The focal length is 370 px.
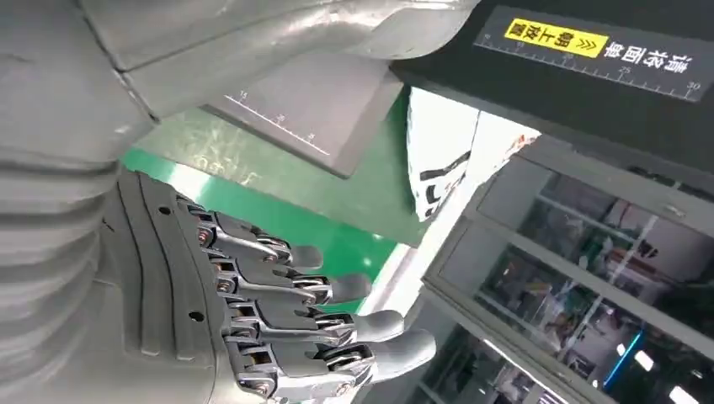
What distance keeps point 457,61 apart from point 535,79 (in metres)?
0.09

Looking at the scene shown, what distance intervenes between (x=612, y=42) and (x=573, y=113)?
0.07 m

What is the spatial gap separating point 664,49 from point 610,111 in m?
0.06

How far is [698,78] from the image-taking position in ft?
0.91

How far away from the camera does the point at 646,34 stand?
0.30 m

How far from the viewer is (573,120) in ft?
1.05

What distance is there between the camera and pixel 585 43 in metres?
0.33

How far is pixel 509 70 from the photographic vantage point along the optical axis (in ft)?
1.19

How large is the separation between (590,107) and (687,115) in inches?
2.56

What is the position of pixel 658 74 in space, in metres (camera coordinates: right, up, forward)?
(0.244, 0.106, 0.293)

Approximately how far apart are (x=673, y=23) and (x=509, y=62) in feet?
0.41

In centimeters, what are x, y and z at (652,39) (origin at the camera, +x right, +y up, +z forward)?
(24.6, 13.7, 30.0)

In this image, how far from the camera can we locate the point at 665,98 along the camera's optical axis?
287 millimetres

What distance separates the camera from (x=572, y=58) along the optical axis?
333mm

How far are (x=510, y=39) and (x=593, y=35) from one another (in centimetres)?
7.3

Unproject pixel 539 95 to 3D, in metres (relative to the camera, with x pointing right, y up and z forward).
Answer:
(0.171, 0.103, 0.343)

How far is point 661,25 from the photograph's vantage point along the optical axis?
30.0 centimetres

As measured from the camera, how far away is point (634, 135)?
29.3cm
